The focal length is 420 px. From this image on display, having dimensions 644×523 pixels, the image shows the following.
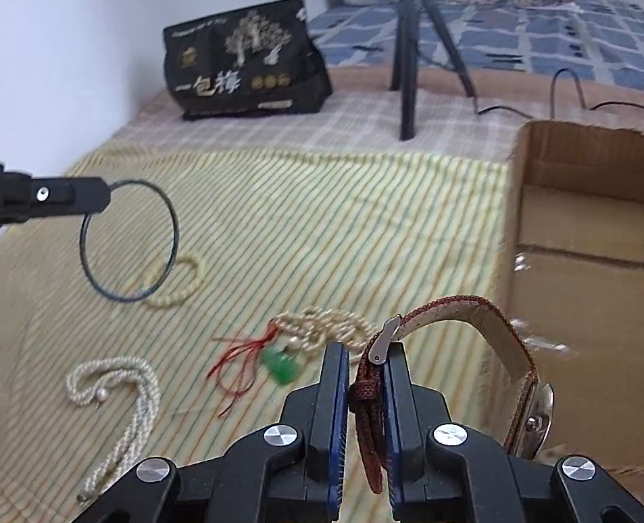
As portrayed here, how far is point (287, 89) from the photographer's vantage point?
497 millimetres

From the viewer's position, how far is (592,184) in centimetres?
28.6

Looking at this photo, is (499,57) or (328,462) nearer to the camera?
(328,462)

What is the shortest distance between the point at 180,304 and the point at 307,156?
0.655ft

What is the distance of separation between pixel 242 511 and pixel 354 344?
0.199 m

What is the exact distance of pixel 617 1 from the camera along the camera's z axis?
0.941m

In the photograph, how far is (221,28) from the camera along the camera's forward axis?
48.3 cm

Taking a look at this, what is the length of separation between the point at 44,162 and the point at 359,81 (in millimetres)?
489

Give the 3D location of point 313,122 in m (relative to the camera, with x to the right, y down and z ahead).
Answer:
(-0.013, -0.168, 0.488)

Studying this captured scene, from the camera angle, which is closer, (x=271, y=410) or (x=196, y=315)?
(x=271, y=410)

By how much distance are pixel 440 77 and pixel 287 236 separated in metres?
0.353

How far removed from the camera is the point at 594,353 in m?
0.201

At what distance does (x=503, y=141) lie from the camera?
381 millimetres

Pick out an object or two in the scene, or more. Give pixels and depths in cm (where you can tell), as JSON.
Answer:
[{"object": "metal watch case", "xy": [535, 417], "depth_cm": 11.5}, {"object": "thin blue bangle", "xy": [130, 241]}, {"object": "open cardboard box", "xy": [636, 400], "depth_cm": 17.1}, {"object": "reddish-brown wristwatch", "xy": [486, 327]}]

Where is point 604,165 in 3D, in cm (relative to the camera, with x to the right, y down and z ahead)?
(22.6, -7.7, 27.3)

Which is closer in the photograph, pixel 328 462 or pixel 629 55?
pixel 328 462

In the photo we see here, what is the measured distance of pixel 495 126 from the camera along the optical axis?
403 millimetres

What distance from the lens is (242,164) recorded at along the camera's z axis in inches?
17.29
